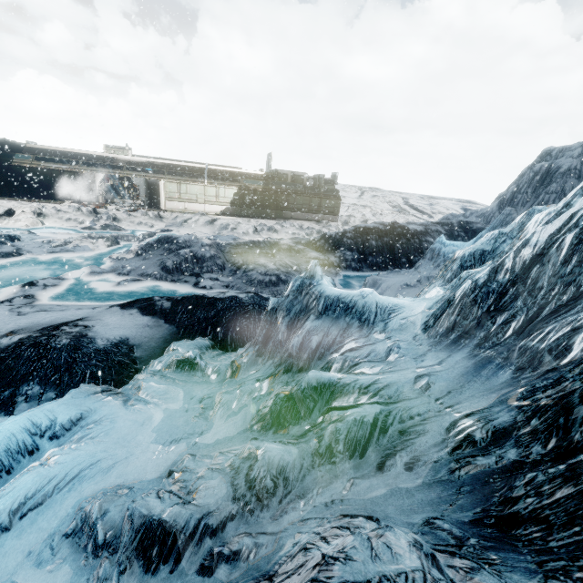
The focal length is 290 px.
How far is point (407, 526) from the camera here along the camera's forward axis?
1757 millimetres

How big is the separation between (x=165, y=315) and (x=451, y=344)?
8.09 m

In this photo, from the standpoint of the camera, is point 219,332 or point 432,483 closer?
point 432,483

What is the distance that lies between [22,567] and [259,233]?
24513 millimetres

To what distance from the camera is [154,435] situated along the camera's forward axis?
14.1 ft

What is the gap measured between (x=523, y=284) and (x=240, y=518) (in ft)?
10.6

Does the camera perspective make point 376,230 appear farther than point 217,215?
No

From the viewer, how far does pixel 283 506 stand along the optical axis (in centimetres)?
245

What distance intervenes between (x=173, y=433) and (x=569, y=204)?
5.28 meters

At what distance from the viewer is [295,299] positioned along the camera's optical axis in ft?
15.8

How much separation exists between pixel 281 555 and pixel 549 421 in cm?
198

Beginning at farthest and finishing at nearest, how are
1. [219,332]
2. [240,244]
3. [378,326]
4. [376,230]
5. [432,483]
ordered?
[376,230] > [240,244] > [219,332] > [378,326] > [432,483]

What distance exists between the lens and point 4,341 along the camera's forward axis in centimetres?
698

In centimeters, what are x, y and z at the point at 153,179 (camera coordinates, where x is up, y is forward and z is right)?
(1051, 2745, -1300)

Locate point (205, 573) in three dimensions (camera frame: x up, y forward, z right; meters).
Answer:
(-2.27, 2.34, -0.69)

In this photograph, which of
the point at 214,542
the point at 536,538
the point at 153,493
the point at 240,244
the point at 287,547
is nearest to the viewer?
the point at 536,538

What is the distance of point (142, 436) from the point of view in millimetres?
4324

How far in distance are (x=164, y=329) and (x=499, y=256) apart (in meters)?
7.97

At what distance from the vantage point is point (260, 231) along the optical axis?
26469 millimetres

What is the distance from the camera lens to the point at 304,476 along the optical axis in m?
2.56

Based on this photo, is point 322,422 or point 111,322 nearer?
point 322,422

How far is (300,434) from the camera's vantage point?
3.00 metres

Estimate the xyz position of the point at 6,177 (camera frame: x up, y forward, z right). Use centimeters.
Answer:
(974, 2484, -2426)
